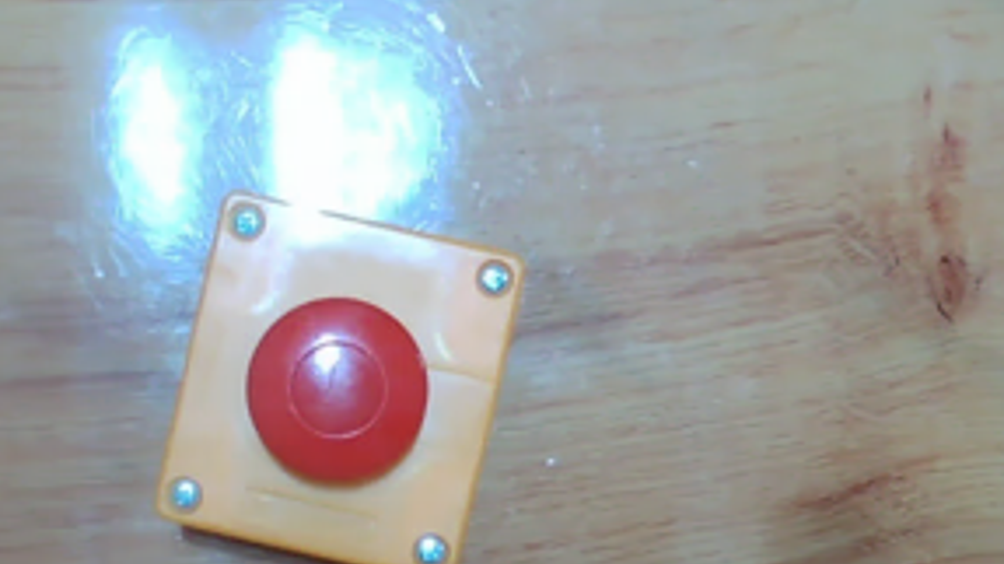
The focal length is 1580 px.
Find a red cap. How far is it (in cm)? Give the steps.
Position in the image: (337, 373)
Endpoints: (337, 299), (337, 481)
Size in pixels = 481 - 299 = 182 px
Real size: about 3.9 cm
Depth = focal length * real size / size in pixels = 1580 * 3.9 / 182 = 33.9 cm
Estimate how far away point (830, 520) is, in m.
0.423
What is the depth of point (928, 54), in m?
0.420
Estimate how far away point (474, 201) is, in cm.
42.2
